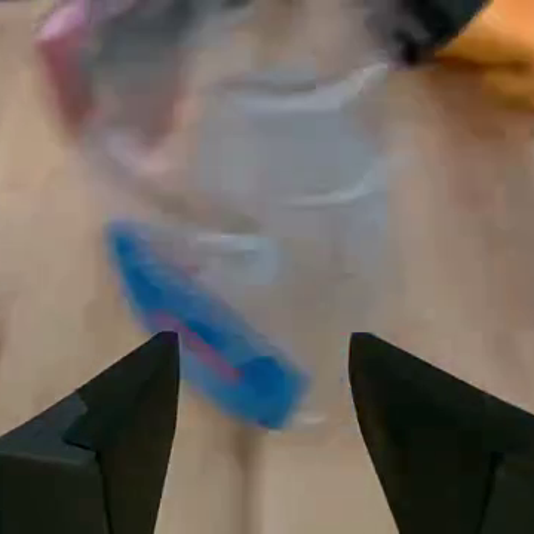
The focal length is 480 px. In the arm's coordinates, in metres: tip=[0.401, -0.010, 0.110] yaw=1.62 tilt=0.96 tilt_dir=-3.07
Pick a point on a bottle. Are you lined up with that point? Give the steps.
Bottle: pixel (236, 223)
Going straight down, the gripper lands at: (262, 475)
Offset right in the picture ≈ -0.009 m
Offset up in the picture ≈ 0.139 m
Picture right, in the arm's axes = (cos(yaw), sin(yaw)) = (cos(1.62), sin(1.62)) = (-0.049, 0.999)
Picture up, in the arm's axes = (-sin(yaw), cos(yaw)) = (-0.999, -0.049)
Move = offset right × picture right + offset up × picture up = -0.009 × (-0.049, 0.999) + 0.139 × (-0.999, -0.049) = (-0.138, -0.016) m
Target = tip + move = (0.401, -0.010) + (-0.138, -0.016) = (0.263, -0.026) m
Length of the move = √((-0.138)² + (-0.016)²) = 0.139 m
Lined up (within 0.02 m)? 0.139 ≥ 0.02, so no
